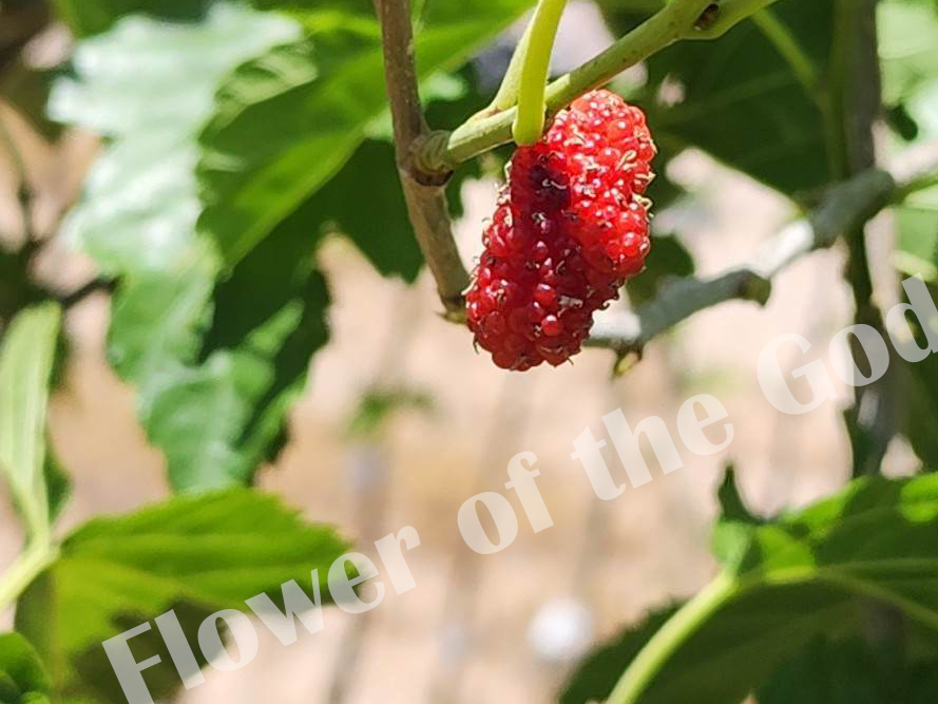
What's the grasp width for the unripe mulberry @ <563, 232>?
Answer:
Around 1.1 centimeters.
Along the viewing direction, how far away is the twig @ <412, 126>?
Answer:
Around 18.0 centimeters.
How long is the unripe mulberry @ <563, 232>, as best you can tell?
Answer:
Around 2.1 centimeters.
